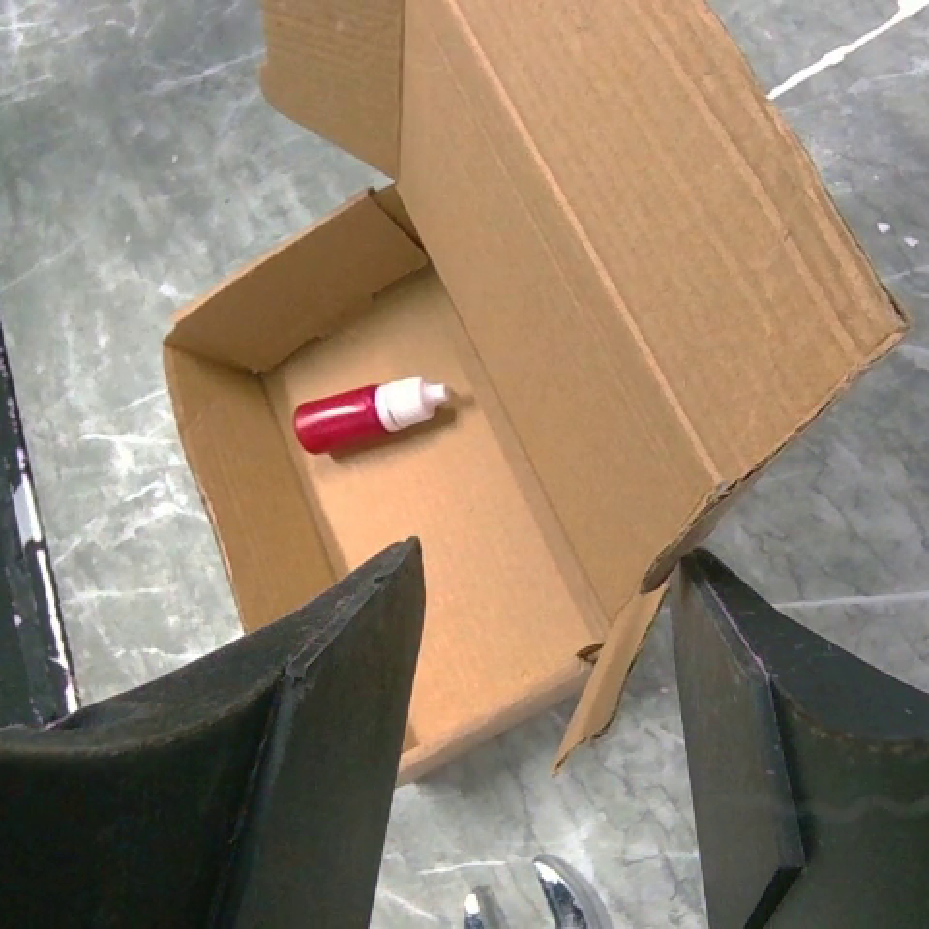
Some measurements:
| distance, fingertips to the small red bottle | 7.1 inches |
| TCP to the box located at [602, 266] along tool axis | 2.3 inches |
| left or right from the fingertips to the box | right |
